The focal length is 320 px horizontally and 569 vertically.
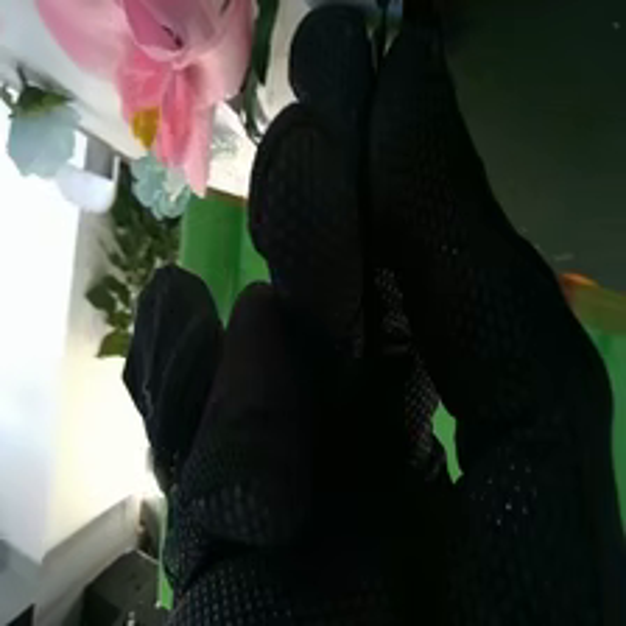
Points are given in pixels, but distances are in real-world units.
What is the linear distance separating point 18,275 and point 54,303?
0.999ft

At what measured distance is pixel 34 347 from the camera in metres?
2.296

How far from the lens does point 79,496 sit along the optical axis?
2573 mm

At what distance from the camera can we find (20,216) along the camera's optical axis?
2298 mm

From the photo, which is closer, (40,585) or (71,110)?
(71,110)

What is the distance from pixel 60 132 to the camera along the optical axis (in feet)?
0.717

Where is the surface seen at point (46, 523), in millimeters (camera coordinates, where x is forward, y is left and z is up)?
(2330, 2008, -894)

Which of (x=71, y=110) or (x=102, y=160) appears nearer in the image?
(x=71, y=110)

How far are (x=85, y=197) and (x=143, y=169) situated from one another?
2.511 metres

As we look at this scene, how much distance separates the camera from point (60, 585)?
2495mm

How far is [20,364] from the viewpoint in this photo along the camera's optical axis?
7.560 ft

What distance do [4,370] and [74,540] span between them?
2.994 ft

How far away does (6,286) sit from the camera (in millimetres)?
2310

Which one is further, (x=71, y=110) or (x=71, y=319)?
(x=71, y=319)

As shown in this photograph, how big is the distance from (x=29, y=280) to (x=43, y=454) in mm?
724

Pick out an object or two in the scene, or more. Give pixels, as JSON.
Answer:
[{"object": "pink flower", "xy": [171, 88]}]

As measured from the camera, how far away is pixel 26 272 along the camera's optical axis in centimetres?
229.7

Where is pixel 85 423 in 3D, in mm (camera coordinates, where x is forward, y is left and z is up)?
(2532, 1867, -514)
